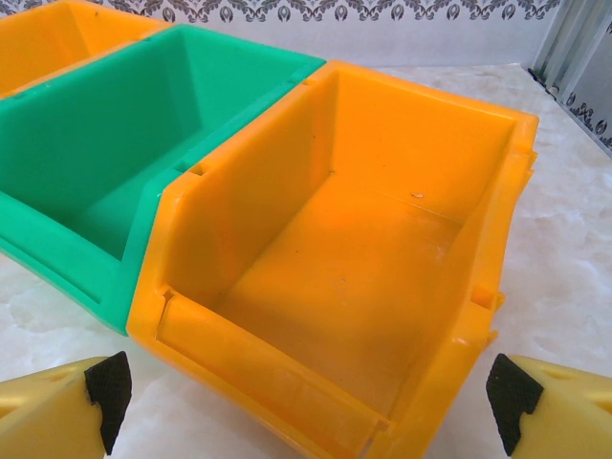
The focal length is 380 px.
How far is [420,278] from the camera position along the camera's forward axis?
0.214m

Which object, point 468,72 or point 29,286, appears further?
point 468,72

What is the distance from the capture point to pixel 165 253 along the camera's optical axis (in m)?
0.144

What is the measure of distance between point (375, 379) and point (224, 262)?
0.300ft

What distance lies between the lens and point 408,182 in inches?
9.61

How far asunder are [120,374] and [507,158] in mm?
166

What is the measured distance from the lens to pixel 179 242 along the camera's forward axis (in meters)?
0.148

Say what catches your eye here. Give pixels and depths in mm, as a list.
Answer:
- green bin (115, 163): 249 mm

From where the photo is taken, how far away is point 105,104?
8.98 inches

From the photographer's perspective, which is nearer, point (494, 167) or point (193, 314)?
point (193, 314)

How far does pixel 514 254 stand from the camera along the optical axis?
8.98 inches

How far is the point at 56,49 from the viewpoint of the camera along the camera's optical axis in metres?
0.302

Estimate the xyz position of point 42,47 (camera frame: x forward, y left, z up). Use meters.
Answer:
(0.294, 0.208, 0.147)

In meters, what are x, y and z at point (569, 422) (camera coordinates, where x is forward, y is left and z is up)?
(0.067, -0.047, -0.034)

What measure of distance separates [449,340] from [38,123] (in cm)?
22.4

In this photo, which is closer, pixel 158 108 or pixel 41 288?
pixel 41 288

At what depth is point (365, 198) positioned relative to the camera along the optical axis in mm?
258

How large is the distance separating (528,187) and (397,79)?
5.33 inches
